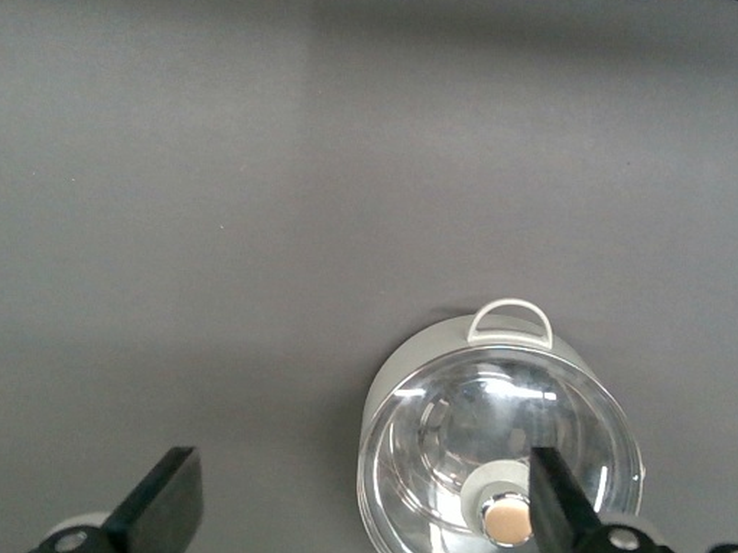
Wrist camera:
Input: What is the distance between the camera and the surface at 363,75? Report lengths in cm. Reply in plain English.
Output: In camera coordinates, the surface at 363,75 has a depth of 55.9 cm.
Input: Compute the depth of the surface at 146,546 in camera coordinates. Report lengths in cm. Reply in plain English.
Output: Relative to the camera, the surface at 146,546 sits at a depth of 12.2 cm.
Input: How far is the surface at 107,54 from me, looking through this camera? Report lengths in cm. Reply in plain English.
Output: The camera is separated from the surface at 107,54 by 57.2 cm.
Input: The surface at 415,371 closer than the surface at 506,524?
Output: No
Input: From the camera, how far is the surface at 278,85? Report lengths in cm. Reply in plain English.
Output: The surface at 278,85 lies at roughly 56.5 cm from the camera.
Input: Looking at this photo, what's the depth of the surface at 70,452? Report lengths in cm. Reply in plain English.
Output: The depth of the surface at 70,452 is 62.6 cm.
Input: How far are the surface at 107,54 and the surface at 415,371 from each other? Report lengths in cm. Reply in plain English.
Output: Taking depth into account, the surface at 107,54 and the surface at 415,371 are 44.4 cm apart.
